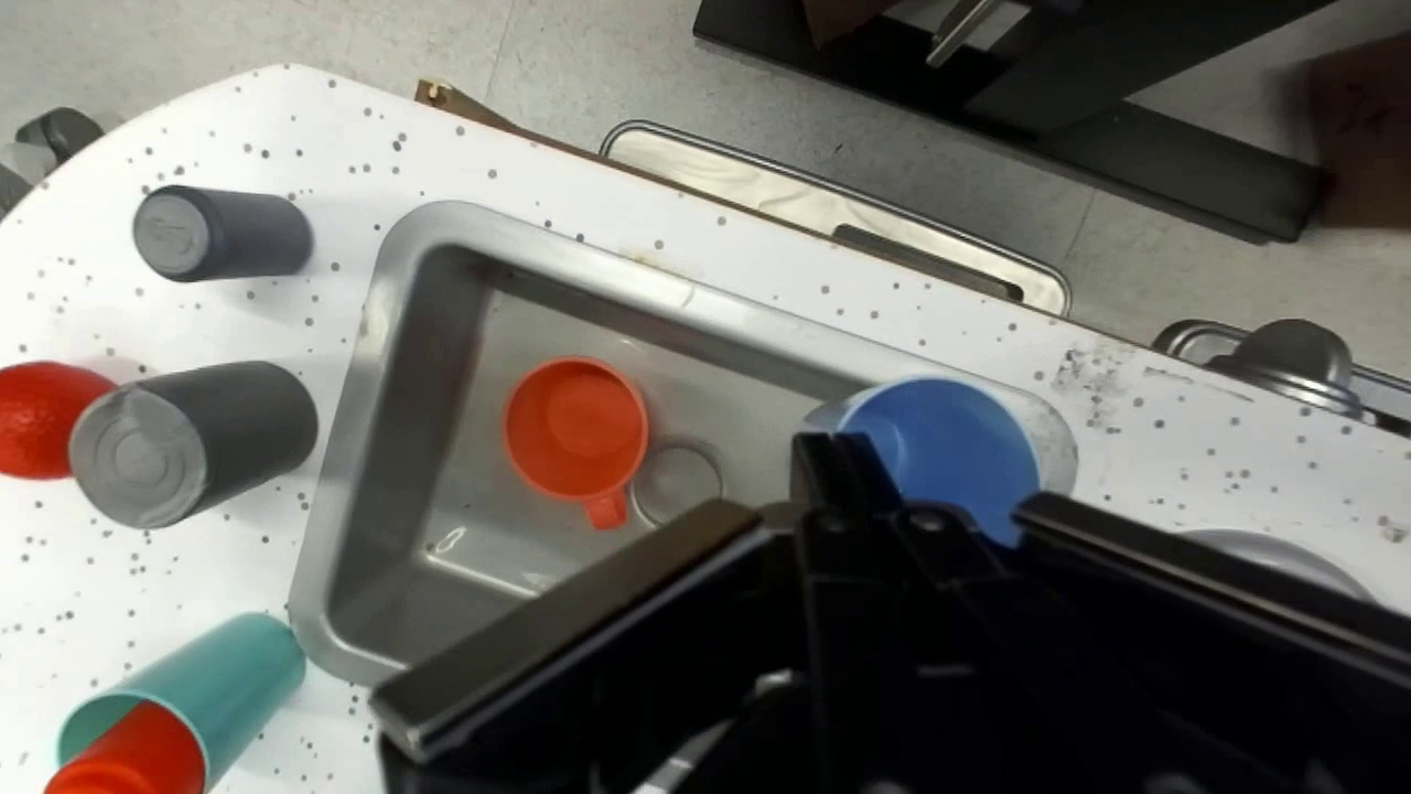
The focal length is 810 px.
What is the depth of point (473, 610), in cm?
36.3
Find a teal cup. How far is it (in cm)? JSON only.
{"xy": [227, 676], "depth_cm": 27.8}
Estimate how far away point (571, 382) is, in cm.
35.5
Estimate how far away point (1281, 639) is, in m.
0.097
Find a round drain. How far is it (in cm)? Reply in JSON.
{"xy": [678, 481], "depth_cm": 36.5}
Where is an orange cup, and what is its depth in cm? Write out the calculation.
Location: (575, 411)
Endpoints: (514, 389), (637, 469)
Apparent size = √((637 − 514)² + (469 − 389)²) = 147 px
Real size ≈ 5.9 cm
Distance = focal length × real size / apparent size = 810 × 5.9 / 147 = 32.5 cm
